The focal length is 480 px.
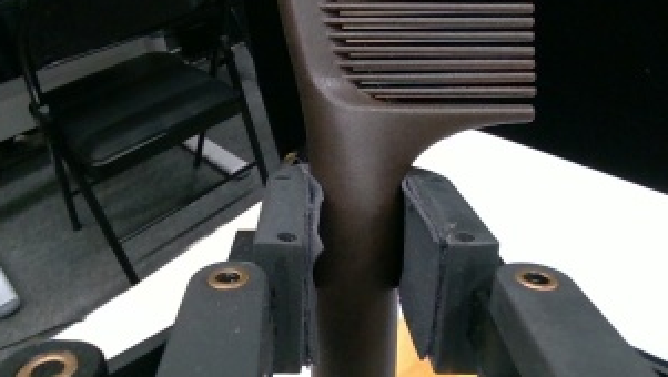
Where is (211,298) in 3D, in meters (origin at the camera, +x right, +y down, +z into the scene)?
(-0.018, 0.016, 0.068)

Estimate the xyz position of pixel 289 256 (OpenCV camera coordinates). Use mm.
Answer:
(-7, 11, 78)

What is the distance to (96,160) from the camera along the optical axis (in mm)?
981

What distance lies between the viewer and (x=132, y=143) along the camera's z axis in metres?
1.03

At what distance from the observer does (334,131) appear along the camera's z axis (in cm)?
9.7

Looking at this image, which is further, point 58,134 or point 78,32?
point 58,134

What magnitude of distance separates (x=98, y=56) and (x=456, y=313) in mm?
1588

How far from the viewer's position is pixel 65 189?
127.0 centimetres

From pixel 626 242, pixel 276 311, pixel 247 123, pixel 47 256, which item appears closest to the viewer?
pixel 276 311

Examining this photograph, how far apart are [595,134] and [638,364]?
44.60 inches

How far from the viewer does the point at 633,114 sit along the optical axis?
0.98 meters

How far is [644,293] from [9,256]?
158.5 cm

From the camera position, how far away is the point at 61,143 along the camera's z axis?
1.01m

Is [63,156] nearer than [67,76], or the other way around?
[63,156]

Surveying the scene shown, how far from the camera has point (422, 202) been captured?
0.09 meters

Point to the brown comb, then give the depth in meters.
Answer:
[407,41], 0.098 meters

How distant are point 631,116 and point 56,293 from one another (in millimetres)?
1441

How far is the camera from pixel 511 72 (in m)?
0.10
